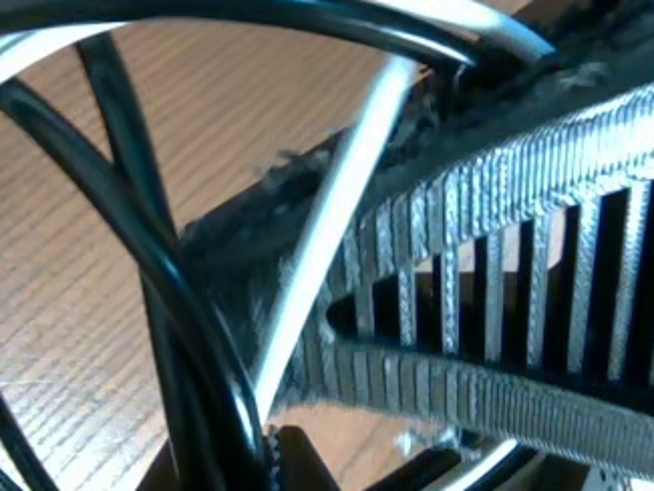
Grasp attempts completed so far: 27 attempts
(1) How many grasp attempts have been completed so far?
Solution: A total of 27 grasp attempts have been completed.
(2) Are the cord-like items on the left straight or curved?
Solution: Mostly curved
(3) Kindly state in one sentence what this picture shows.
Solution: The picture shows a close view of black and white cables beside a dark, ribbed object with slots, above a wood-grain surface.
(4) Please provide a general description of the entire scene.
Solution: Several glossy black and white cables curve and cross one another over a surface with a wood-grain appearance. On the right is a dark, ribbed object with a row of slotted openings, and there is dark, fuzzy material along its upper edge.
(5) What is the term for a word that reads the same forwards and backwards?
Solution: A palindrome
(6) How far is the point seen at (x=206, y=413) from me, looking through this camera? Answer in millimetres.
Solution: approx. 74 mm
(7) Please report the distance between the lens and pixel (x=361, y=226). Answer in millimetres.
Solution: approx. 70 mm
